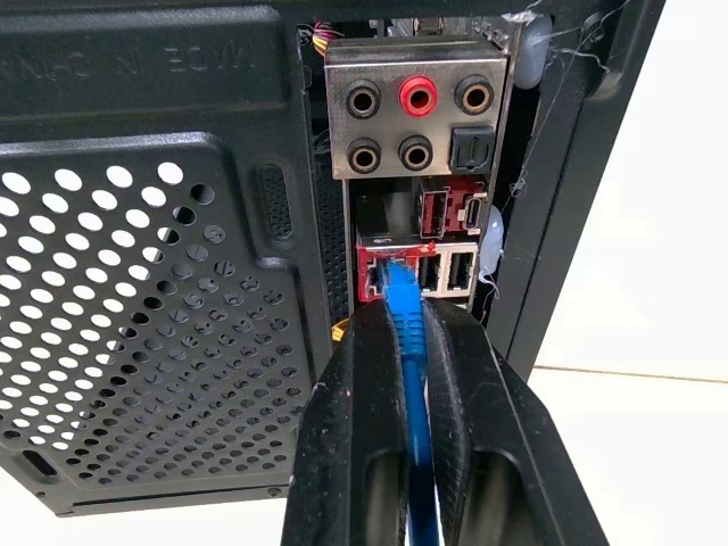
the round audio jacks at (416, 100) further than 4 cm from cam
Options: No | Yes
Yes
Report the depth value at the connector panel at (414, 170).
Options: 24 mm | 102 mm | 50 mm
102 mm
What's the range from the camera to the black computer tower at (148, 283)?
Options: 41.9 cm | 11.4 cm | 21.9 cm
11.4 cm
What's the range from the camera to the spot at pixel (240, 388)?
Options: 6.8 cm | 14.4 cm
14.4 cm
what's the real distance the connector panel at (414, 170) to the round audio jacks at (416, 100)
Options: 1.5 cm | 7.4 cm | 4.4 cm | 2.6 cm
1.5 cm
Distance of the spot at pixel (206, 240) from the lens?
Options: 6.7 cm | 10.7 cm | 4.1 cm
10.7 cm
